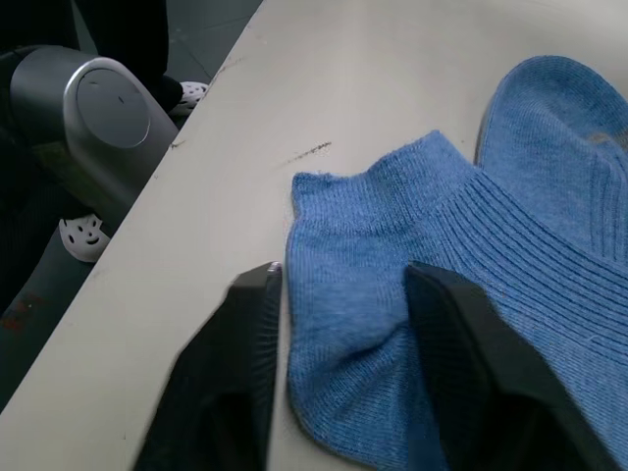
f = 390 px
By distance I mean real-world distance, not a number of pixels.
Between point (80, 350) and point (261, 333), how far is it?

5.0 centimeters

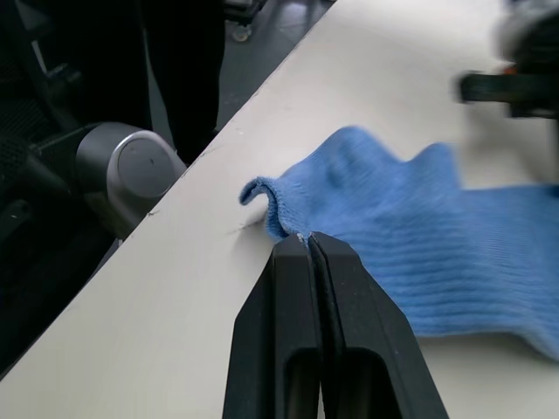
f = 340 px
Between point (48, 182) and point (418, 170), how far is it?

25.1 centimeters

